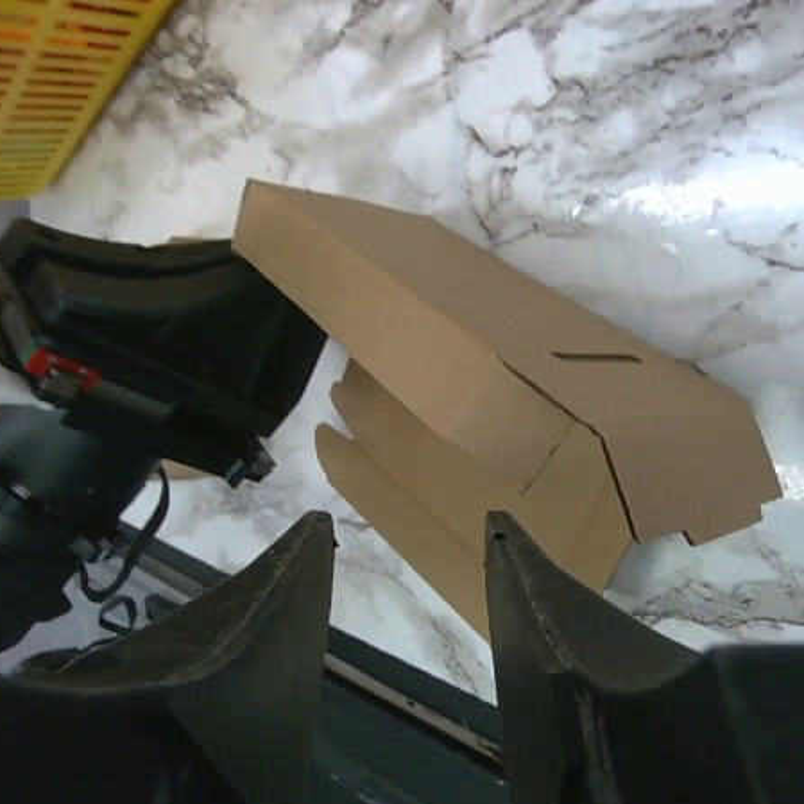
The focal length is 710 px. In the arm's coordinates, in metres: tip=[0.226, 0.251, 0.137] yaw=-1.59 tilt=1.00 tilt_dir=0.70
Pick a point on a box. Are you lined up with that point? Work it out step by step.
Box: pixel (486, 385)
Spot straight below the gripper: (678, 443)
Error right in the picture ≈ 0.002 m
Error up in the picture ≈ 0.028 m
Picture right, in the arm's axes = (cos(yaw), sin(yaw)) = (cos(-1.59), sin(-1.59)) = (-0.019, -1.000)
Picture up, in the arm's axes = (-sin(yaw), cos(yaw)) = (1.000, -0.019)
Move = error right × picture right + error up × picture up = 0.002 × (-0.019, -1.000) + 0.028 × (1.000, -0.019) = (0.028, -0.003) m
New position = tip + move = (0.226, 0.251) + (0.028, -0.003) = (0.254, 0.248) m
Distance to move = √(0.028² + (-0.003)²) = 0.028 m
Lined up (within 0.02 m)? 0.028 ≥ 0.02, so no
